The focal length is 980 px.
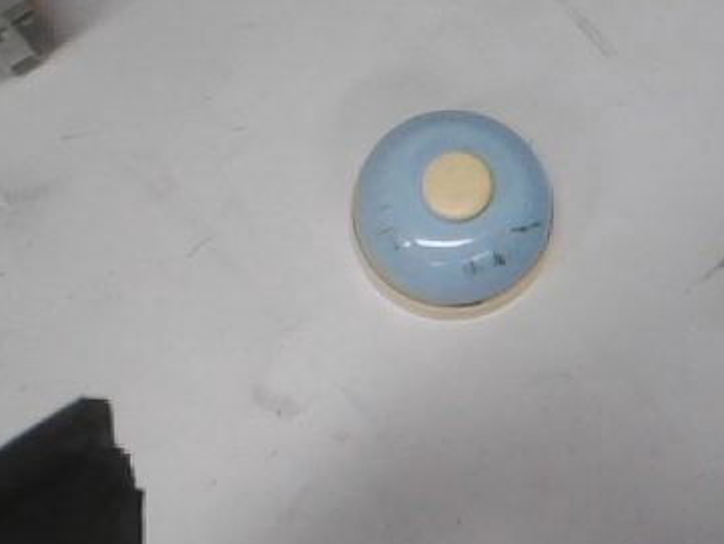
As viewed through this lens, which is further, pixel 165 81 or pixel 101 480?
pixel 165 81

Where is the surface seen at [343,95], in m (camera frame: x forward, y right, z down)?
(0.317, -0.006, -0.057)

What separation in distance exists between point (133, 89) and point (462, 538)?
172 millimetres

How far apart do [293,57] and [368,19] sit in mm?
27

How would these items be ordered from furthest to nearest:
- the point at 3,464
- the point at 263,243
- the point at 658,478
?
the point at 263,243 → the point at 658,478 → the point at 3,464

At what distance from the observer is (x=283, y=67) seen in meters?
0.321

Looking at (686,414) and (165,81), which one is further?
(165,81)

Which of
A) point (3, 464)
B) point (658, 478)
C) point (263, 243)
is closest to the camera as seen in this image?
point (3, 464)

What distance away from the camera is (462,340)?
11.75 inches

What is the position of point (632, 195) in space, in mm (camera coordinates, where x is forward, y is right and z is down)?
(305, 86, -24)

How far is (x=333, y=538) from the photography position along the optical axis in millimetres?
288

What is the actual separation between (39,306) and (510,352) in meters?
0.141

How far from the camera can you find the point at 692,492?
28.4cm

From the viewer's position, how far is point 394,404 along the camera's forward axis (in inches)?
11.63

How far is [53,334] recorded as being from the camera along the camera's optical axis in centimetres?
30.6

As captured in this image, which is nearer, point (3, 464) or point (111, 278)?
point (3, 464)

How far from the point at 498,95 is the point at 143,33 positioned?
11.5cm

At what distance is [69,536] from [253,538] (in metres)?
0.205

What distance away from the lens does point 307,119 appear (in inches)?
12.46

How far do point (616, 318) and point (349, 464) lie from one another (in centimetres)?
9.2

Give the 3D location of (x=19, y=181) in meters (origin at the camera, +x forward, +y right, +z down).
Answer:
(0.317, -0.104, -0.028)

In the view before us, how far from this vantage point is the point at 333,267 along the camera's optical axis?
306 mm

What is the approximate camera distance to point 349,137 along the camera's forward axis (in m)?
0.314
